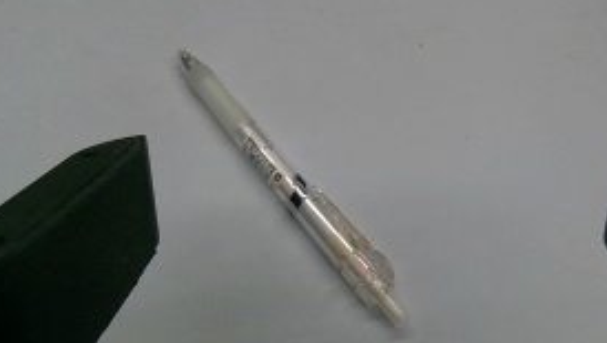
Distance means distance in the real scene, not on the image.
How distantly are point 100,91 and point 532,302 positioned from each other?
19.7 centimetres

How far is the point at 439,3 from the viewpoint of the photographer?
28.2cm

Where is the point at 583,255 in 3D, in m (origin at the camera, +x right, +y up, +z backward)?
(0.117, -0.035, -0.191)

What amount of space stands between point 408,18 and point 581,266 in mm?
160

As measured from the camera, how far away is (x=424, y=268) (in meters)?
0.181

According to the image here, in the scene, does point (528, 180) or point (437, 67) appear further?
point (437, 67)

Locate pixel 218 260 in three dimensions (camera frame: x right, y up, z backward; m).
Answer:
(-0.030, -0.031, -0.175)

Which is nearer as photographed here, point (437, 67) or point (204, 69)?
point (204, 69)

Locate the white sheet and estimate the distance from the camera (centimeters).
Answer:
[435,52], 25.5 centimeters

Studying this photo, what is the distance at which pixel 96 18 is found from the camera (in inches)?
9.39

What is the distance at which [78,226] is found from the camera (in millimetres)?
72

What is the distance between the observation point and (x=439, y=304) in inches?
6.83

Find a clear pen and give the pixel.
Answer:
(284, 184)

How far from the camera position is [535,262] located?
0.615 ft

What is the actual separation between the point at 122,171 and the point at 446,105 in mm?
184

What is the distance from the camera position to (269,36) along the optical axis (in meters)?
0.246

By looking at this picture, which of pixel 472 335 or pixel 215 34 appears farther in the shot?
pixel 215 34

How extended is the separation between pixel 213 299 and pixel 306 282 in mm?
32

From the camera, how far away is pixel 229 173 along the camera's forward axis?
19.6cm
